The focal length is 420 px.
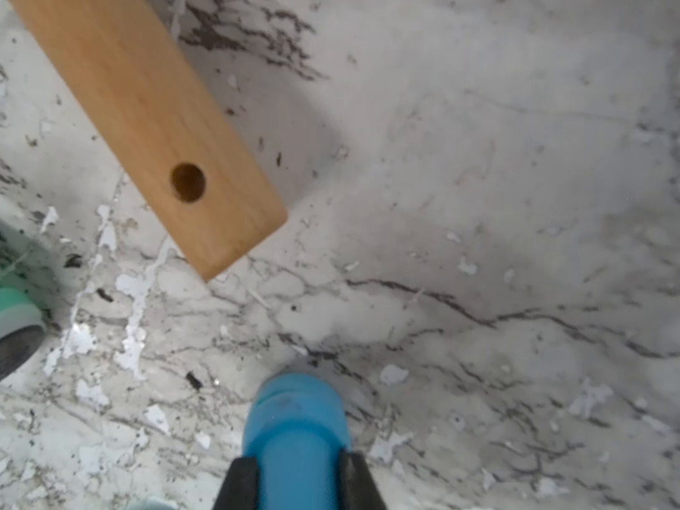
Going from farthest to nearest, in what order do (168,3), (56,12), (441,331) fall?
(441,331), (168,3), (56,12)

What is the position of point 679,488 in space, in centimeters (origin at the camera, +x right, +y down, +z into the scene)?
(8.6, 5.6, 12.3)

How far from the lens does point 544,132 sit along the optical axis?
0.331 feet

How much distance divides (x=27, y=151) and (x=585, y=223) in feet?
0.45

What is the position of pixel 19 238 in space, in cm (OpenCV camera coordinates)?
(-8.5, -0.4, 10.1)

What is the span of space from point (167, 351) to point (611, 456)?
11.8 cm

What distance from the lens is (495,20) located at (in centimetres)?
9.5

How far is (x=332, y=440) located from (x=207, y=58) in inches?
3.37

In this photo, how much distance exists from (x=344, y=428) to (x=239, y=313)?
3.6 cm

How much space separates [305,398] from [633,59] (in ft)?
0.33

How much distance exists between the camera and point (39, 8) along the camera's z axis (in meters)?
0.07

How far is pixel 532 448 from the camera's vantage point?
4.67 inches

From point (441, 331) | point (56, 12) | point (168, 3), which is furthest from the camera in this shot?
point (441, 331)

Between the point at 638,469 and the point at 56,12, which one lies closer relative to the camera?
the point at 56,12

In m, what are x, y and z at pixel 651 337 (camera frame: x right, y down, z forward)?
(0.074, 0.018, 0.113)

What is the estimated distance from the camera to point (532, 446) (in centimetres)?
11.8

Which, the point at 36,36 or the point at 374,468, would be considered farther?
the point at 374,468

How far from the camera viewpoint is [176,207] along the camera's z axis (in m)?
0.07

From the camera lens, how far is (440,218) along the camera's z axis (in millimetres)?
104

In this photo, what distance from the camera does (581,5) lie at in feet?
0.31

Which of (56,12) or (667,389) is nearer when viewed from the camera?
(56,12)

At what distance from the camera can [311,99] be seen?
0.10m

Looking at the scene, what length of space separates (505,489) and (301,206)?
8.9 centimetres
